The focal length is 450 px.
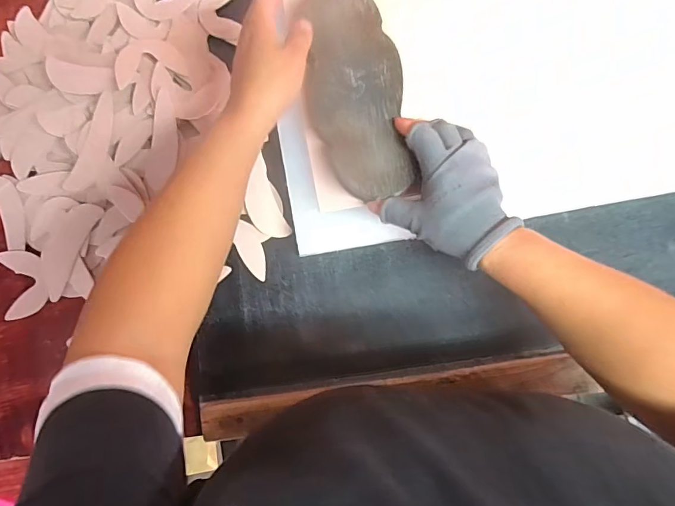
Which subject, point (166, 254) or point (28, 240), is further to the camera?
point (28, 240)

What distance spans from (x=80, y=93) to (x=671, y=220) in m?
0.590

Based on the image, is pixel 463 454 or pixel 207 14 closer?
pixel 463 454

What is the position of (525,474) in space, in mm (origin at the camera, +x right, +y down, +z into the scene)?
(82, 100, 212)

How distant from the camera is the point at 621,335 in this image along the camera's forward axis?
32.6cm

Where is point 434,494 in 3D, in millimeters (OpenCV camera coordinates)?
(41, 106, 201)

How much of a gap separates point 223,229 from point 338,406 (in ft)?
0.497

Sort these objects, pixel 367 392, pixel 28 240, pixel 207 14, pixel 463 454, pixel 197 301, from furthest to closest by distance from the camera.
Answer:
pixel 207 14 → pixel 28 240 → pixel 197 301 → pixel 367 392 → pixel 463 454

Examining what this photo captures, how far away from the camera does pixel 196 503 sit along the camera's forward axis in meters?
0.201

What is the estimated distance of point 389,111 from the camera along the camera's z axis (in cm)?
43.2

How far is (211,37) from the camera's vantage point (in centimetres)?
49.2

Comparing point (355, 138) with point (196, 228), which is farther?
point (355, 138)

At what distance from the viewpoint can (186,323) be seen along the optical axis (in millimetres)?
296

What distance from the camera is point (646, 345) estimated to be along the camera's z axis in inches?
12.41

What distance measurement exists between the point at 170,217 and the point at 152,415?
131mm

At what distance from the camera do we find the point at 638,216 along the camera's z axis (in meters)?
0.478

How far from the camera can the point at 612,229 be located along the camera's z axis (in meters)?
0.479

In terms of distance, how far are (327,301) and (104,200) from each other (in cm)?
24.9

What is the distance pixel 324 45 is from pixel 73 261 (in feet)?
1.071

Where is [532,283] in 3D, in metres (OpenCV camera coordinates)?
(0.140, 0.024, 0.361)

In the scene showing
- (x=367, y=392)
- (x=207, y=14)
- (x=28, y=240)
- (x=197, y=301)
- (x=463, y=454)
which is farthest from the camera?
(x=207, y=14)

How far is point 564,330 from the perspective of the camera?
0.351m

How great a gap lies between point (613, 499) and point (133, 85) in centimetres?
48.9
